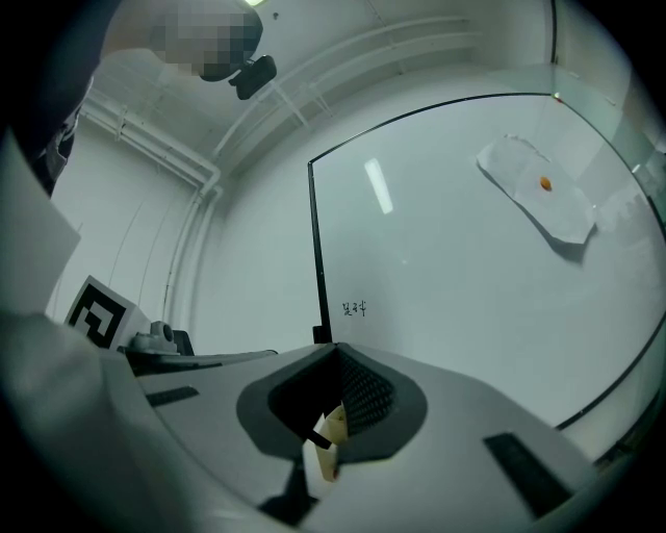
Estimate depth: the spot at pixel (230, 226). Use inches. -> 63.1 inches
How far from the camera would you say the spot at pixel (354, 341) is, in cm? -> 27.7 centimetres
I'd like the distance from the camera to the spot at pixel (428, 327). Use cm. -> 22.5 centimetres
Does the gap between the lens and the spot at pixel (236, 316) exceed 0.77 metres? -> Yes
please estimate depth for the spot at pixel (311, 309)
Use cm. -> 73.0 centimetres
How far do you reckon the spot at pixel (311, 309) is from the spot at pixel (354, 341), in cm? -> 48.1 centimetres
